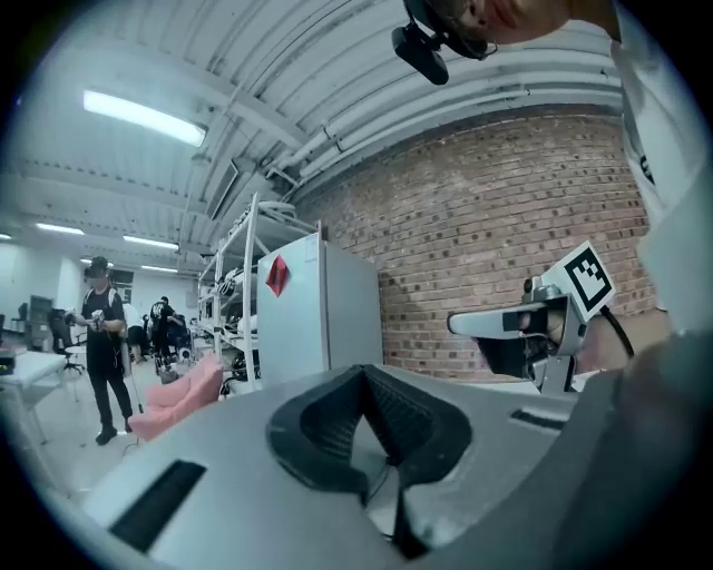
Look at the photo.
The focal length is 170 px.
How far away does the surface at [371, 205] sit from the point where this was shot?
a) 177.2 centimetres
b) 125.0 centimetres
b

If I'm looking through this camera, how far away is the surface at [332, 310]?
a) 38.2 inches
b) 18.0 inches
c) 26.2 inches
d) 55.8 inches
c

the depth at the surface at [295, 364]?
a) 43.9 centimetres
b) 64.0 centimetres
b

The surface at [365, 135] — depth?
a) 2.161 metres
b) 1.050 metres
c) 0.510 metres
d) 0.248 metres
b

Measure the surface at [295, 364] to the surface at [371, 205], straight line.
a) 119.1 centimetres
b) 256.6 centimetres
a

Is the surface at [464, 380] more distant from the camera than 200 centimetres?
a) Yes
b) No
b

